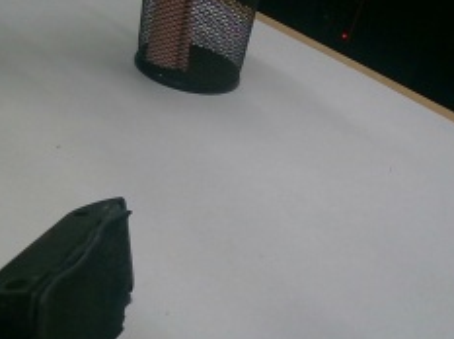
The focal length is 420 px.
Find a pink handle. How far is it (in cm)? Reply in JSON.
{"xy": [174, 2], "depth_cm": 27.7}
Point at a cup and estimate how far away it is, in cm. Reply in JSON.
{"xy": [191, 20], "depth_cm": 28.2}
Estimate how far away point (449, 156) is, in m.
0.346
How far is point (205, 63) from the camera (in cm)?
30.2
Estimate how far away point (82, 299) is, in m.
0.069
